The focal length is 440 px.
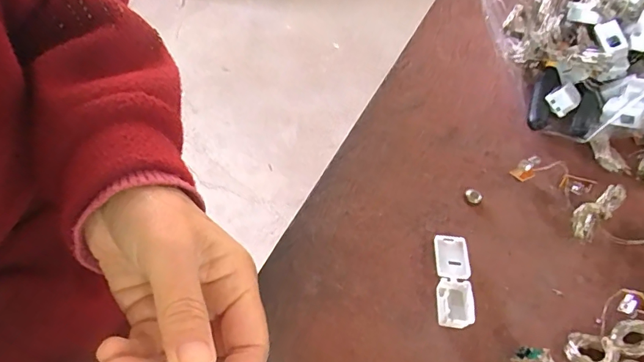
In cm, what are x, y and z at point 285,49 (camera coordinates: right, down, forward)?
(-11.6, -41.4, 138.2)

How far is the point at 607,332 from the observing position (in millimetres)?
259

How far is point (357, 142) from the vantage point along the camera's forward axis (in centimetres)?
33.1

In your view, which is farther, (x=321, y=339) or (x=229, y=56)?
(x=229, y=56)

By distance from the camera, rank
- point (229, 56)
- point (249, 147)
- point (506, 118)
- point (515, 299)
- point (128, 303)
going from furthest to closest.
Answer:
point (229, 56) → point (249, 147) → point (506, 118) → point (515, 299) → point (128, 303)

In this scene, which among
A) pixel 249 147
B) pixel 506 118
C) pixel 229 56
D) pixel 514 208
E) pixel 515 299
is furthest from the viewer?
pixel 229 56

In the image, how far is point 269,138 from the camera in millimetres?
1233

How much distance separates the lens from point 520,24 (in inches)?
13.40

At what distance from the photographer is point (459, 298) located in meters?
0.271

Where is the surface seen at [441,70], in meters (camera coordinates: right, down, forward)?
(0.101, -0.093, 0.372)

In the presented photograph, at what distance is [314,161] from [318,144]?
6.1 centimetres

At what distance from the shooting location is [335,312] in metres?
0.262

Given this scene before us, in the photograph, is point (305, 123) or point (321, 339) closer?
point (321, 339)

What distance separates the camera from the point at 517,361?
25.0cm

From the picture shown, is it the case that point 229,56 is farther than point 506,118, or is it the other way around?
point 229,56

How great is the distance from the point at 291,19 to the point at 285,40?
110 mm

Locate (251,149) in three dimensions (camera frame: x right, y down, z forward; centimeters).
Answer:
(-19.4, -8.7, 121.0)

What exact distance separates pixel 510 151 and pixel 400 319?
0.157 meters

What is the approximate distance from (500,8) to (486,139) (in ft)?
0.373

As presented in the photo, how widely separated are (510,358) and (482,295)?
39 mm

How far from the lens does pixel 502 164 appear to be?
0.325m

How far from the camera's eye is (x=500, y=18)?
14.57 inches

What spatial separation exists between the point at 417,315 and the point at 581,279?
0.372ft
